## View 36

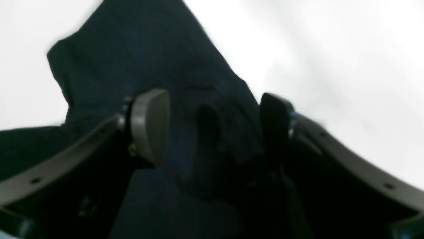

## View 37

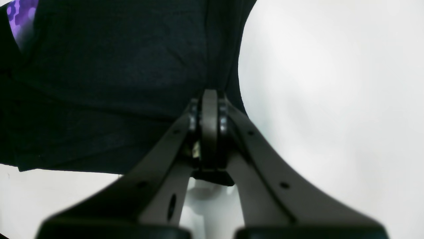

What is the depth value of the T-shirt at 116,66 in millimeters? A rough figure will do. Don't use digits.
One hundred sixty-seven millimetres
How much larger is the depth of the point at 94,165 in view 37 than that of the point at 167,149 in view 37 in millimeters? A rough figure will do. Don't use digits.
Ninety-four millimetres
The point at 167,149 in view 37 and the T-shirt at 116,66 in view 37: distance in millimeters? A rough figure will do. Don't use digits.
One hundred thirty millimetres
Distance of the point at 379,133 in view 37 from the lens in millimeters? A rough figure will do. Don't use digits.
One hundred eighty-four millimetres
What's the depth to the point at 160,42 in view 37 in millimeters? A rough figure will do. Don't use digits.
One hundred sixty-eight millimetres
